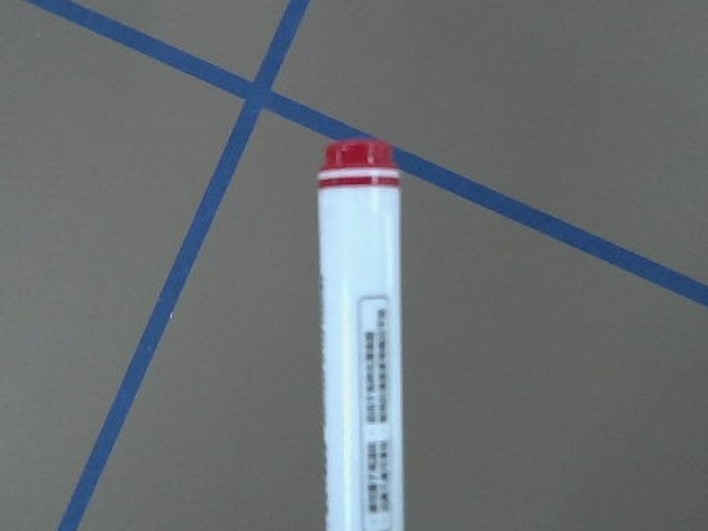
(1) Estimate, in the real 3D scene, the distance from pixel (436, 430) to pixel (582, 513).
[1] 8.7 cm
[2] 5.7 cm
Solution: [1] 8.7 cm
(2) Along the viewing direction, how far away is pixel (583, 156)?
[1] 370.2 cm
[2] 38.3 cm
[3] 81.6 cm
[4] 173.9 cm
Solution: [2] 38.3 cm
(3) Does pixel (549, 144) sit beyond the 88 cm mark from the camera?
[1] Yes
[2] No
Solution: [2] No
